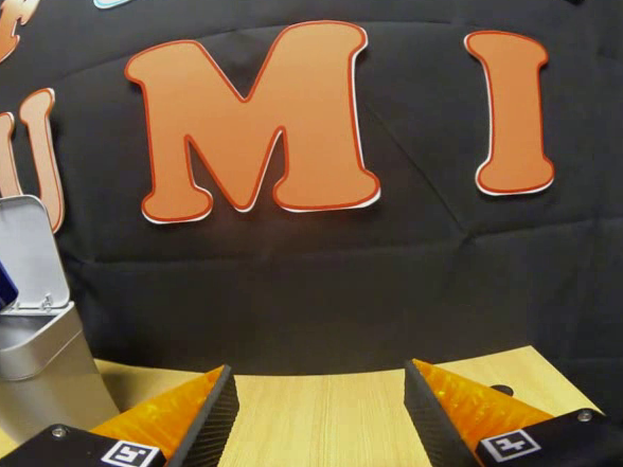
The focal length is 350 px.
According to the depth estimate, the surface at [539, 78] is 55.2 centimetres from the camera.
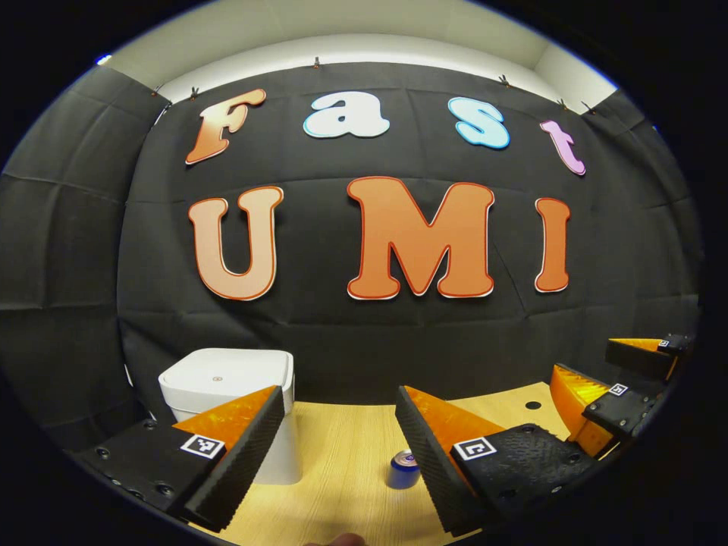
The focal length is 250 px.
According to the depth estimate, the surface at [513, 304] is 57.6 centimetres from the camera.
